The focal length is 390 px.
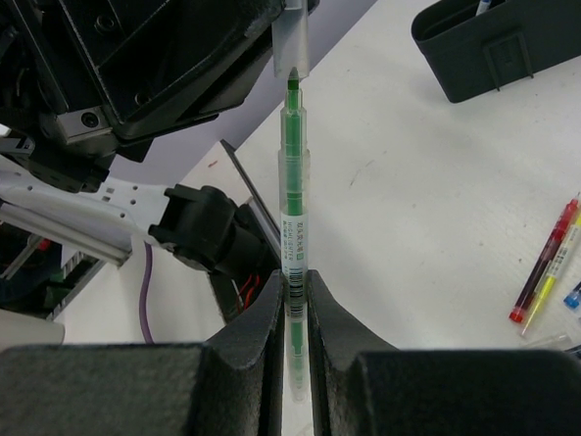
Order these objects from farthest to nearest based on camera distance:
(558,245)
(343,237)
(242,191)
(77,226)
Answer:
(77,226) → (242,191) → (343,237) → (558,245)

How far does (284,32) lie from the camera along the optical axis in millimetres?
100

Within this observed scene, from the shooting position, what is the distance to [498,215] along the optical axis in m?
0.357

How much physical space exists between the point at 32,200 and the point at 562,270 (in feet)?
1.735

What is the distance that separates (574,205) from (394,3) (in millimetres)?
445

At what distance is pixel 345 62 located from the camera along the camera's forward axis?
0.616 metres

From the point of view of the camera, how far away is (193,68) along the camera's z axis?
0.119m

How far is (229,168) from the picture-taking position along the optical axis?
2.190 feet

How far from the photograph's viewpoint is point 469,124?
42.1 centimetres

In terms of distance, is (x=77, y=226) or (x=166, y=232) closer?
(x=166, y=232)

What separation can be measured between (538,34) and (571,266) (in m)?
0.222

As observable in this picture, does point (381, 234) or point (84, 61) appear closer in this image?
point (84, 61)

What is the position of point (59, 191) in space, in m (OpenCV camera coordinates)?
(-0.252, -0.029, 0.424)

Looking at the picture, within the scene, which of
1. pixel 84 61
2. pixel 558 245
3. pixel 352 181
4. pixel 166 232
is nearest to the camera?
pixel 84 61

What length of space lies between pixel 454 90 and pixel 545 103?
92 mm

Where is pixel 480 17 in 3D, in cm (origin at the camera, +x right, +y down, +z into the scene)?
(17.5, -18.5, 35.0)

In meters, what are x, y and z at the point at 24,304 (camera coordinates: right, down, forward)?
(-1.114, 0.362, 1.621)

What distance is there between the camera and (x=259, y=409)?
0.205 ft

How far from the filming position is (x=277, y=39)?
102 mm

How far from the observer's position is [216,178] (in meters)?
0.677

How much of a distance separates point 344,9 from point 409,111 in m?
0.296

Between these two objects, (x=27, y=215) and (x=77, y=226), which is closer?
(x=27, y=215)
